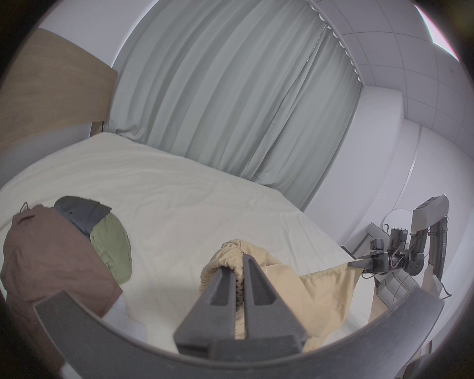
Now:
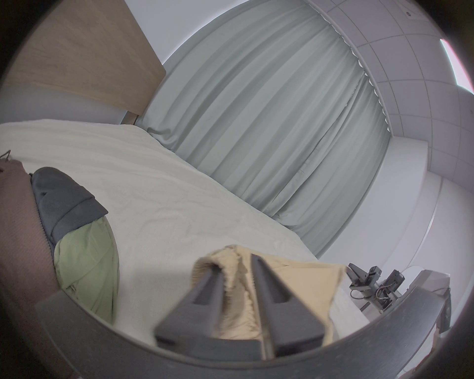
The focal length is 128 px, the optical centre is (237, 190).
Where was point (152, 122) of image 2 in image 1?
[118, 123]
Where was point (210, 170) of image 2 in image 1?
[183, 150]
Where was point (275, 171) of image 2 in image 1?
[244, 137]
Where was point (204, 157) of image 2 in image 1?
[174, 140]
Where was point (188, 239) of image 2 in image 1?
[170, 211]
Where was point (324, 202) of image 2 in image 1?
[298, 157]
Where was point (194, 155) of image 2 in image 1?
[164, 141]
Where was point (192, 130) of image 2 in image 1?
[156, 118]
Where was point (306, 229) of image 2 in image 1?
[287, 184]
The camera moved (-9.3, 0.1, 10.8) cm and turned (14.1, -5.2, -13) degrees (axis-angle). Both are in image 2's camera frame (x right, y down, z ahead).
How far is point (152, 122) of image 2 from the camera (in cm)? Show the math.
In image 1: (118, 123)
Lens distortion: too large to triangulate
Depth by eye ≈ 75.4 cm
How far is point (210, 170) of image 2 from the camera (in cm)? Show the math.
In image 1: (183, 150)
Lens distortion: small
With the camera's turn undone = (183, 150) rotated by (-14.1, 5.2, 13) degrees = (205, 174)
Parallax in x = 205 - 210 = -5 px, too small to triangulate
Depth by eye ≈ 103.5 cm
